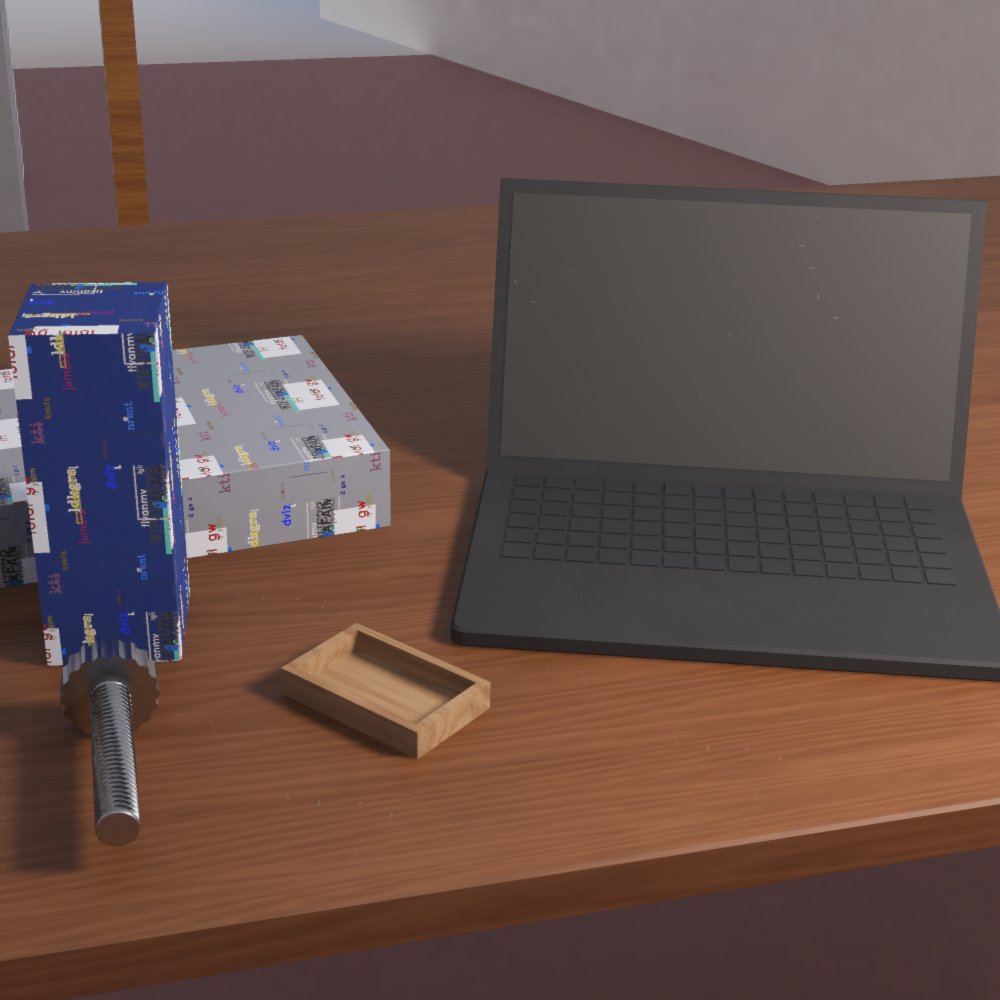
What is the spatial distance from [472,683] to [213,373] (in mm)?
361

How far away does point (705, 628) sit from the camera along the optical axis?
911 mm

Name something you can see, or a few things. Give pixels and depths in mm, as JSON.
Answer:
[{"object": "tray", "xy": [386, 689], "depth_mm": 867}, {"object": "box", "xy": [102, 465], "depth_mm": 836}]

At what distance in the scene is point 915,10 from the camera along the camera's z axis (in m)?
3.832

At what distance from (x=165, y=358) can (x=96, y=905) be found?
282mm

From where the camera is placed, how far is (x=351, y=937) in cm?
73.1

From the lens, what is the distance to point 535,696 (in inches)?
34.23

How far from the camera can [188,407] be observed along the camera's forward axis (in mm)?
1061

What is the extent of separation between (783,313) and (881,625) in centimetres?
23.7

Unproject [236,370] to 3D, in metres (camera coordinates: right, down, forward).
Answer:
(-0.177, -0.087, 1.117)

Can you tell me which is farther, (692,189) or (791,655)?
(692,189)

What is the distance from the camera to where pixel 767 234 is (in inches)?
41.48

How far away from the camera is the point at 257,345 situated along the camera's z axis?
115.8cm

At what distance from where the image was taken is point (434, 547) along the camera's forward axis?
1013mm

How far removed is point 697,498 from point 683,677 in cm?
19.0

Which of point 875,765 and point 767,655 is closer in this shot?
point 875,765

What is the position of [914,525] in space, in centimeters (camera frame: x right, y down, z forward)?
(25.5, 1.6, 102.4)

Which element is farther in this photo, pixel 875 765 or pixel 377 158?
pixel 377 158
